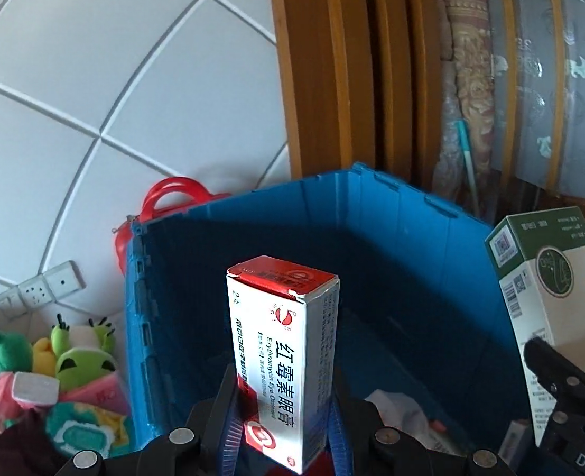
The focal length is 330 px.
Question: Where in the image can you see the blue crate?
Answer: column 398, row 255

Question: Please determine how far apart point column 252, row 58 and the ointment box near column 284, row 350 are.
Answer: 79.5 centimetres.

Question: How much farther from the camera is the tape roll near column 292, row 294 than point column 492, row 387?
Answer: This image doesn't seem to have a tape roll in it.

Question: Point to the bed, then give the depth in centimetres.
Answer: I don't see the bed anywhere in the frame.

